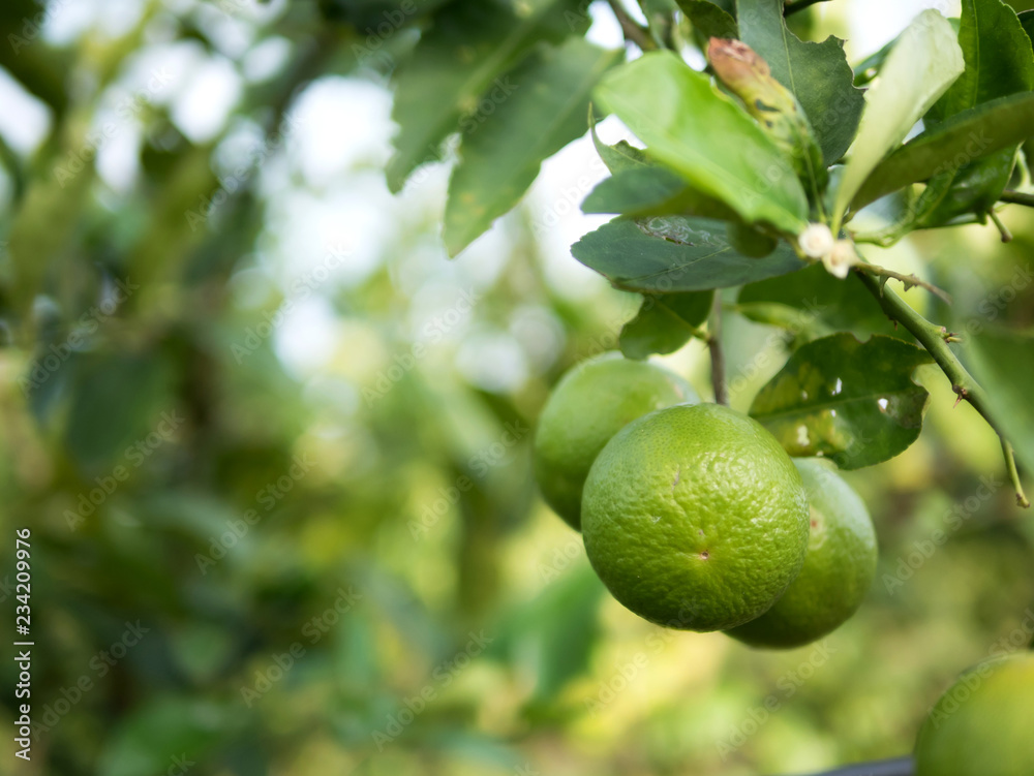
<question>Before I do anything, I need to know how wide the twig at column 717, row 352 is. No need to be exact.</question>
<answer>~3 mm</answer>
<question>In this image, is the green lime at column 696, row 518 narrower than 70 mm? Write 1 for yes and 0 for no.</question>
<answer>1</answer>
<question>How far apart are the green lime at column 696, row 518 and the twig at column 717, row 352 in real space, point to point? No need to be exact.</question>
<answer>~58 mm</answer>
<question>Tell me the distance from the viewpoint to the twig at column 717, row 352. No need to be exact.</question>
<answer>~304 mm</answer>
